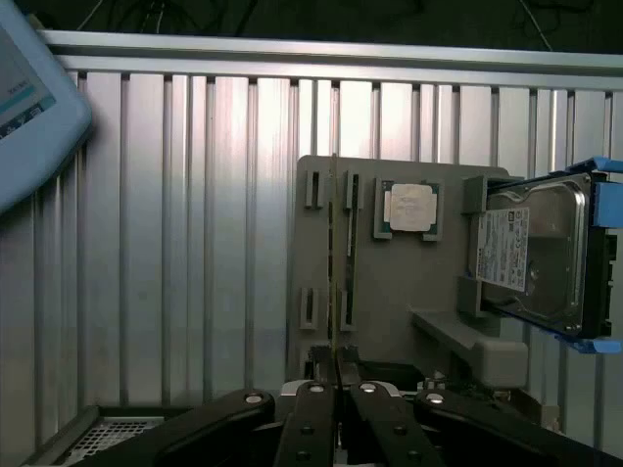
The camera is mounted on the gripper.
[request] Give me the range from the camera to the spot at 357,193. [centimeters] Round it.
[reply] 35
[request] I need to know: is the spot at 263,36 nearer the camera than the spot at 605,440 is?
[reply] no
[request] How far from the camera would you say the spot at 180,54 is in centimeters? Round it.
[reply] 36
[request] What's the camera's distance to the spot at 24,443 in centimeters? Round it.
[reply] 35
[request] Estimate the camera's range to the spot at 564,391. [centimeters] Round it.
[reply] 38
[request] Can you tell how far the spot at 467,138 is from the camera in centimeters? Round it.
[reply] 38
